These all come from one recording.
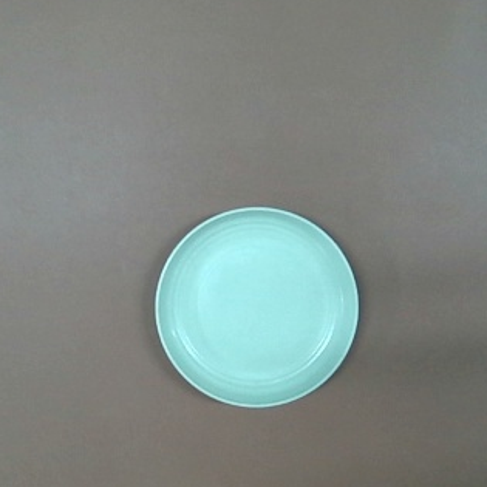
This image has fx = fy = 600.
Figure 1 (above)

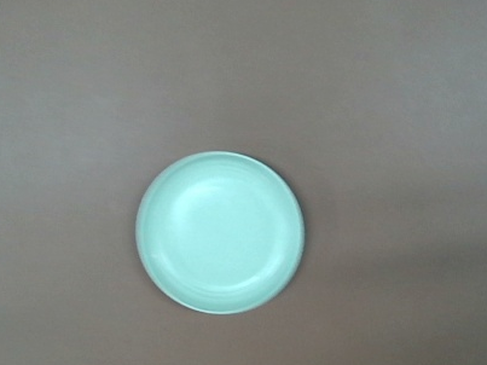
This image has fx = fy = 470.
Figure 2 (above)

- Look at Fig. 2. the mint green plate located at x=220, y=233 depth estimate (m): 0.59
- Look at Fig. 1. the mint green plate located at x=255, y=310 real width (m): 0.20
